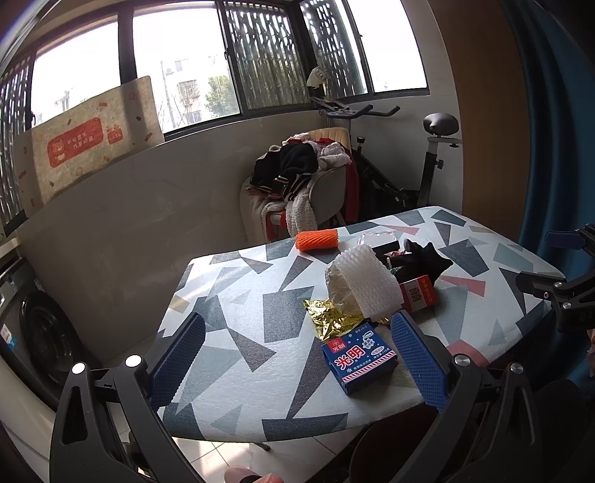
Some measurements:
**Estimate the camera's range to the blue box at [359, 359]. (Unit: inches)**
11.0

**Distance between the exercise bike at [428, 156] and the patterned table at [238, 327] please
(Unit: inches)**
46.6

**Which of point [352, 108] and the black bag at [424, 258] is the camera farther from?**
point [352, 108]

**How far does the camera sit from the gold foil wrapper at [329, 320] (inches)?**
15.0

